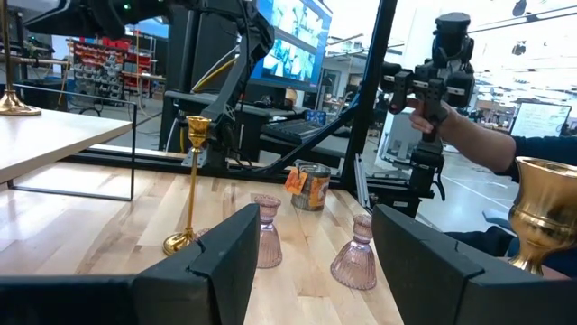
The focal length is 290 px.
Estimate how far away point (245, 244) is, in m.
0.08
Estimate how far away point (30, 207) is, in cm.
37.9
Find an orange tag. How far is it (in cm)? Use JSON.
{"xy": [297, 177], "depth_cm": 57.4}
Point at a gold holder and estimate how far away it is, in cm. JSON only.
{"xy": [201, 125], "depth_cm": 37.7}
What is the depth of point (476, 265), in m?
0.06
